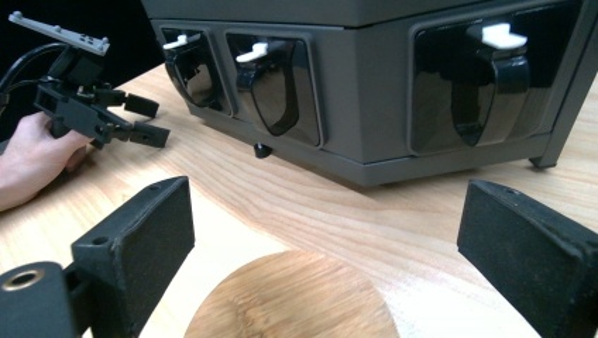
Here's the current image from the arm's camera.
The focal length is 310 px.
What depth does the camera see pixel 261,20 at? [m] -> 0.198 m
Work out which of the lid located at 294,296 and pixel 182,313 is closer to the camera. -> the lid located at 294,296
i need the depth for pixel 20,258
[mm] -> 272 mm
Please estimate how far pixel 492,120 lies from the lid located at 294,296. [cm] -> 13.7 cm
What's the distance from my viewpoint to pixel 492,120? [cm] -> 15.9 cm
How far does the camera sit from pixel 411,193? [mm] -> 235 mm
